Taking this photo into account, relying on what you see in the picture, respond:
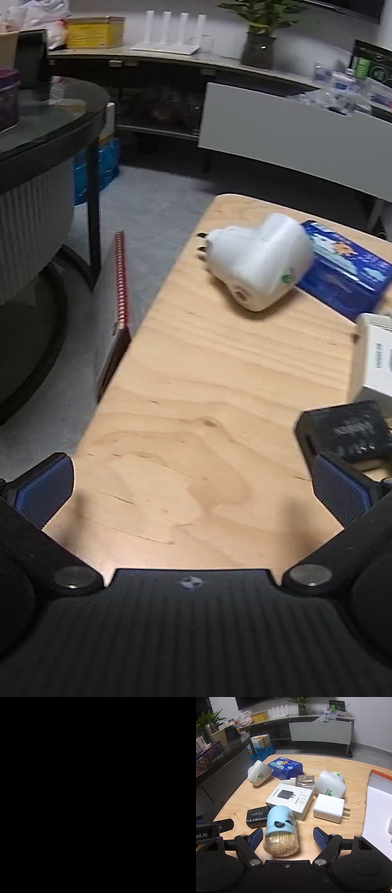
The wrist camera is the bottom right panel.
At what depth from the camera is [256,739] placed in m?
1.065

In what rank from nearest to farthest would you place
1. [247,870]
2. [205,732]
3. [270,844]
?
[247,870] → [270,844] → [205,732]

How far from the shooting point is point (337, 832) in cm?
17.2

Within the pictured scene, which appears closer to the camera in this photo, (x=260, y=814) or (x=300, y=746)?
(x=260, y=814)

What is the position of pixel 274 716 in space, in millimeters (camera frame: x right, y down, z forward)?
(-245, -1076, 1230)

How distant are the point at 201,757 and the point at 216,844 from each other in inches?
16.37

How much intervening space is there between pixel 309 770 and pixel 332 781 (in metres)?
0.128

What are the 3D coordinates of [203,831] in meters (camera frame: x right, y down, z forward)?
(-0.093, 0.036, 0.084)

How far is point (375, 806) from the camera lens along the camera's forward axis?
0.633 feet

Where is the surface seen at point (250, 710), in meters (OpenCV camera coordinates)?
(-0.639, -1.326, 1.264)

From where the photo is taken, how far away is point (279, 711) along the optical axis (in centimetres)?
118.3

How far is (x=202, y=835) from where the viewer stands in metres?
0.081

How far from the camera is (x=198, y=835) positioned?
7.8 cm

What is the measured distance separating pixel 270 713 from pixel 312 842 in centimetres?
166.5

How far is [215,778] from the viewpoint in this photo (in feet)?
1.382

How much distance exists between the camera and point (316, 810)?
18.3 cm

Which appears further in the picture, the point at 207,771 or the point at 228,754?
the point at 228,754

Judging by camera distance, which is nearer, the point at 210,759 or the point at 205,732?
the point at 210,759

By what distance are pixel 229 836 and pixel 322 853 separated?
0.198 meters

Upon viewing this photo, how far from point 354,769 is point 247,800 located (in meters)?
0.308

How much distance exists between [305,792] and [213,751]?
424 millimetres

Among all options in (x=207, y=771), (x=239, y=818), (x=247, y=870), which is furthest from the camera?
(x=207, y=771)

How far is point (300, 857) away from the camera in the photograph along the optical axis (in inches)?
5.94
